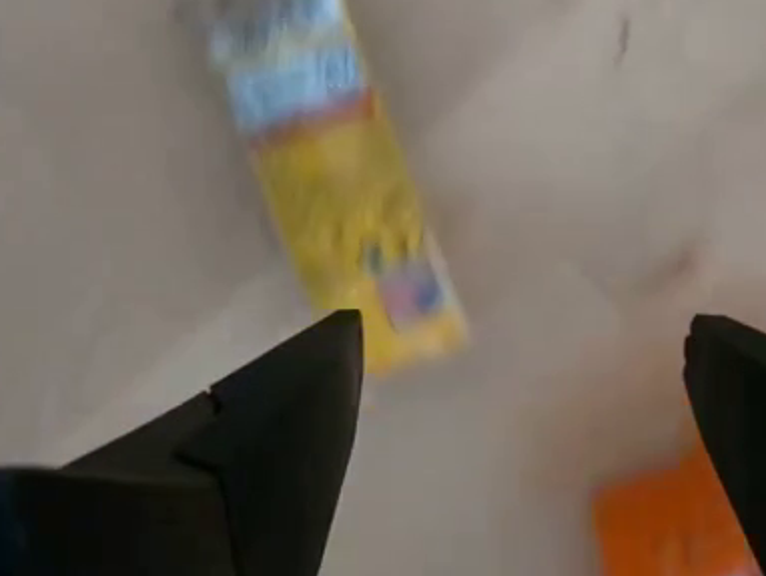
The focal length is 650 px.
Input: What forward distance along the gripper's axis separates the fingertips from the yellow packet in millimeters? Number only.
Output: 40
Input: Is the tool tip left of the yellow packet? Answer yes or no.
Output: no
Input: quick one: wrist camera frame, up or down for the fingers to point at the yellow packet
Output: up
